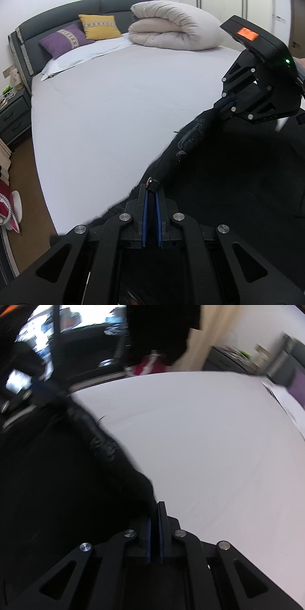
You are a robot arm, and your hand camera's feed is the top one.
the point at column 128, row 213 observed depth: 0.08 m
depth of the point at column 210, row 241: 0.06 m
depth at the point at column 188, row 41: 0.85 m
the point at column 188, row 41 distance from the point at column 128, row 213: 1.21 m
the point at column 171, row 216 depth value: 0.08 m
